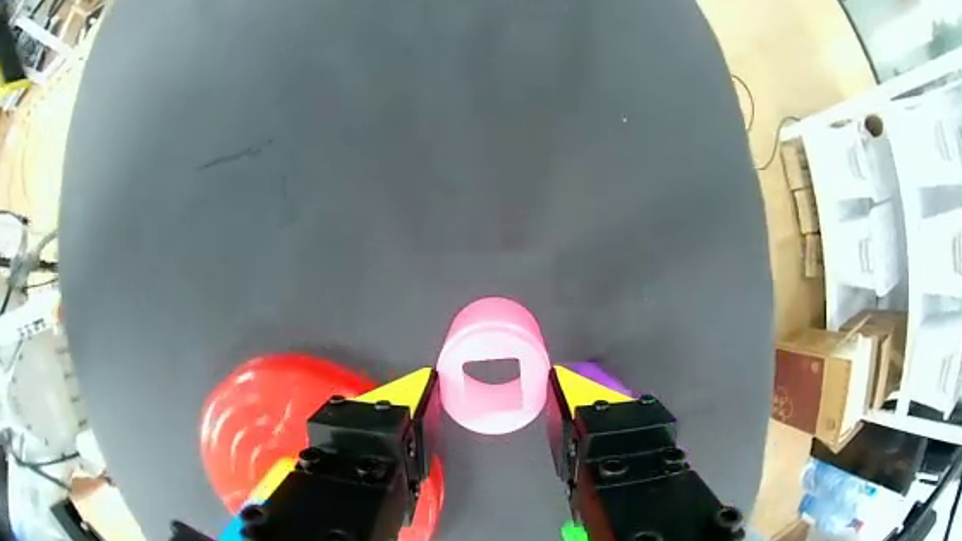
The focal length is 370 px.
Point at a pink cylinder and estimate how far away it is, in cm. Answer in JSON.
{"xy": [493, 328], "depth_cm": 11.2}
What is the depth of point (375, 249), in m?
0.194
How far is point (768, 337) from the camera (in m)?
0.219
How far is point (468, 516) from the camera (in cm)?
19.3
